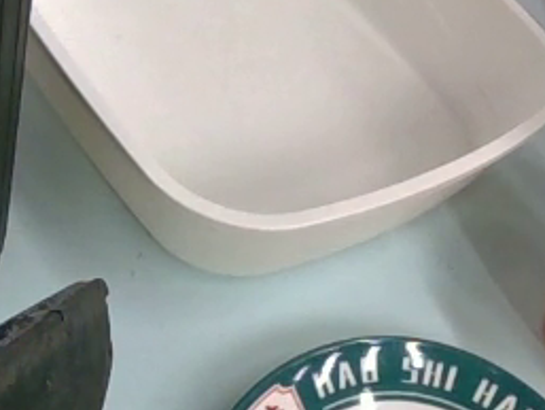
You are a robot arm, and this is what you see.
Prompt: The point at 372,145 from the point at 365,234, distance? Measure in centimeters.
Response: 9.7

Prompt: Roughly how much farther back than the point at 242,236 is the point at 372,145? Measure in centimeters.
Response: 14.4

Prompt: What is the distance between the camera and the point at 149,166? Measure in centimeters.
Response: 41.4

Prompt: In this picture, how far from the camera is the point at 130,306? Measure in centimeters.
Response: 46.0

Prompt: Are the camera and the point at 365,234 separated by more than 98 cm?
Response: no

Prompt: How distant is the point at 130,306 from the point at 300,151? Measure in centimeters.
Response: 14.6

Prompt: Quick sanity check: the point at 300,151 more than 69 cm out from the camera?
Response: no

